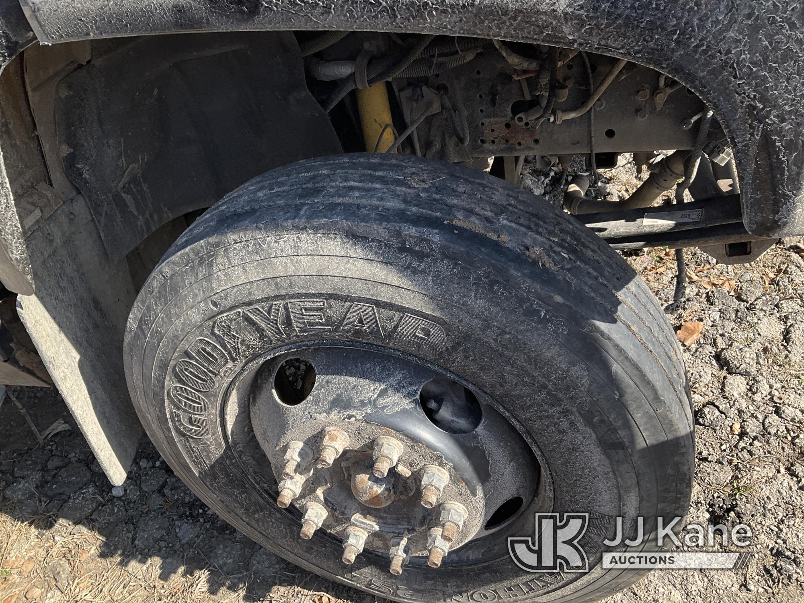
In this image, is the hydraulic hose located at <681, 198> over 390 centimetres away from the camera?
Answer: nope
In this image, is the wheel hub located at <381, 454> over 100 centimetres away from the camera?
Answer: yep
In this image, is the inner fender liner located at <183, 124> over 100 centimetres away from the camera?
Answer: yep
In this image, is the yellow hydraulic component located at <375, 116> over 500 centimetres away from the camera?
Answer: nope
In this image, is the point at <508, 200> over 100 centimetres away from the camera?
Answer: yep
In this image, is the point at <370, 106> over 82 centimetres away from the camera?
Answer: yep
